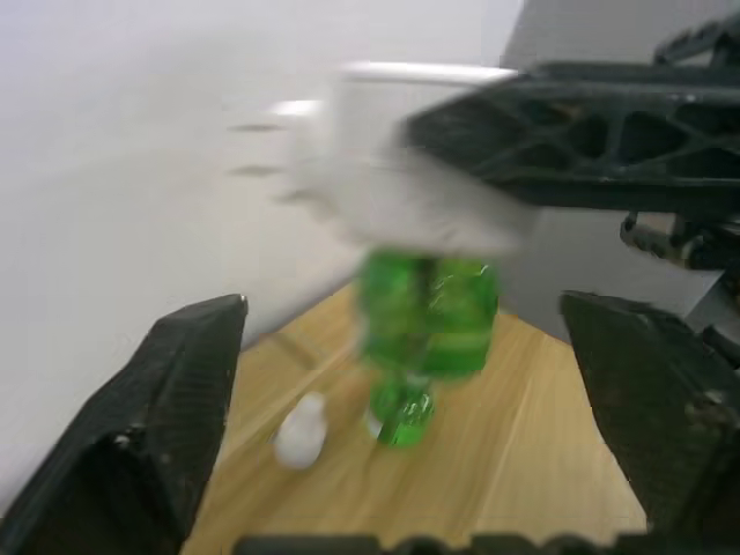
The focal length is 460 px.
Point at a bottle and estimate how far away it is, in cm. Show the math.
Location: (401, 405)
Endpoints: (369, 407), (432, 415)
Size in pixels = sqrt((432 - 369)^2 + (415 - 407)^2) = 64 px
Real size: about 4.2 cm
Distance = focal length * real size / size in pixels = 460 * 4.2 / 64 = 30.2 cm
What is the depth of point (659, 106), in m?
0.076
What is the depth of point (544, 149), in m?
0.082
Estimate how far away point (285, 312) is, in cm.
42.8
